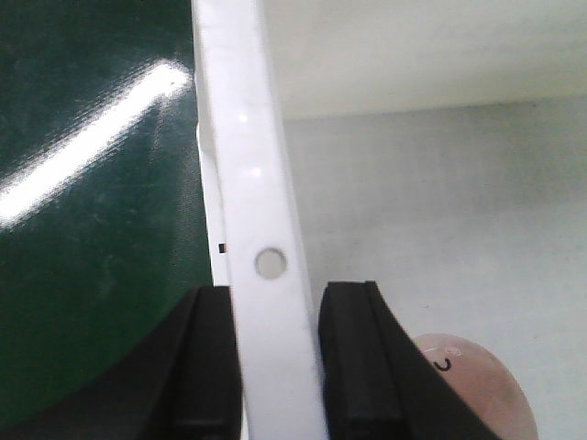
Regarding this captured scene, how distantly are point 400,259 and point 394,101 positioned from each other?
0.379 feet

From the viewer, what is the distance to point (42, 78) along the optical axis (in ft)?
1.126

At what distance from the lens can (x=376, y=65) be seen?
10.52 inches

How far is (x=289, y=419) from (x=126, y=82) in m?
0.321

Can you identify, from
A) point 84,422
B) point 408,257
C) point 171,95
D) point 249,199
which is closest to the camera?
point 84,422

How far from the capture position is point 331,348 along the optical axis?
0.088 m

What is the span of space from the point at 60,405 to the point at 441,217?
312 mm

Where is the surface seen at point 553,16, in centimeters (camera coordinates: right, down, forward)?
(14.0, -9.6, 23.5)

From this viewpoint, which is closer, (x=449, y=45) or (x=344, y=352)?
(x=344, y=352)

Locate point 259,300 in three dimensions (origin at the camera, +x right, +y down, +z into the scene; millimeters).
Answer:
(-4, 20, 91)

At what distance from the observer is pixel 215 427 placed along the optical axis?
0.248ft

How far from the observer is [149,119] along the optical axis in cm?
34.6

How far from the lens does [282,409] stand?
0.284 feet

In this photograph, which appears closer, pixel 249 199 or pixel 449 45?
pixel 249 199

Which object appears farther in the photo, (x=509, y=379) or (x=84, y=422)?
(x=509, y=379)

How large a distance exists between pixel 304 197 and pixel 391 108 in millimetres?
98

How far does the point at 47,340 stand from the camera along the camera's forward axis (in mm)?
290

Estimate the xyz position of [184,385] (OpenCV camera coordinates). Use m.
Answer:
(-0.017, 0.033, 0.082)

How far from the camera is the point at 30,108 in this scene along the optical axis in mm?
335

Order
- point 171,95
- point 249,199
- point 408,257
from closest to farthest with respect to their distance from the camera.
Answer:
point 249,199
point 408,257
point 171,95

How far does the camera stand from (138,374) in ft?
0.254

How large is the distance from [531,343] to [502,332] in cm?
2.2

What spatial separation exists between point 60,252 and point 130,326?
6.9cm
